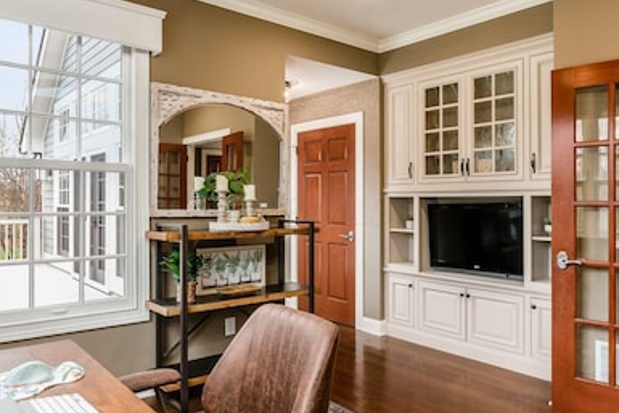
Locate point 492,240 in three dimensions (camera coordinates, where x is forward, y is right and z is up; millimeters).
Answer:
(4073, 1481, -275)

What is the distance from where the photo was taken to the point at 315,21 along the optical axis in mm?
4186

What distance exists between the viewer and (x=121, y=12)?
3.07 meters

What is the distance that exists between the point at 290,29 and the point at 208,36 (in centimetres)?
81

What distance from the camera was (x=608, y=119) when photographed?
2962 mm

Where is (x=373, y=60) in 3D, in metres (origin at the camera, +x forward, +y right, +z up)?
(4.85, 0.62, 1.42)

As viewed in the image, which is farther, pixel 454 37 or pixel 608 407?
pixel 454 37

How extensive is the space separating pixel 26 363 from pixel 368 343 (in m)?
3.52

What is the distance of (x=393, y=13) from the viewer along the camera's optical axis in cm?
409

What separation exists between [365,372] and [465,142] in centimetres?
206

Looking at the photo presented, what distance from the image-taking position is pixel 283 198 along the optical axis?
3980 millimetres

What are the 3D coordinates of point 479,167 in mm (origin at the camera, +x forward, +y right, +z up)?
(4149, 1402, 317)

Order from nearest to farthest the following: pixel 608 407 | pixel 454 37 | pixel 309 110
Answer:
pixel 608 407
pixel 454 37
pixel 309 110

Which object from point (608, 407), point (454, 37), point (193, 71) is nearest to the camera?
point (608, 407)

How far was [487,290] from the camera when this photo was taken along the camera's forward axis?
406cm

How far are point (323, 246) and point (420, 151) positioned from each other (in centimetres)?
156

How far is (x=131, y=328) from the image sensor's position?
10.4 ft

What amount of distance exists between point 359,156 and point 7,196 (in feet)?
10.5

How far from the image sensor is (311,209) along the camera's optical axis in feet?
18.5

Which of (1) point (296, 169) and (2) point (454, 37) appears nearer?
(2) point (454, 37)

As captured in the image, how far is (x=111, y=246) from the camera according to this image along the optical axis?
124 inches

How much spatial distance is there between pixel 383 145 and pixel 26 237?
324 centimetres

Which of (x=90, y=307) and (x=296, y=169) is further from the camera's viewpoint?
(x=296, y=169)
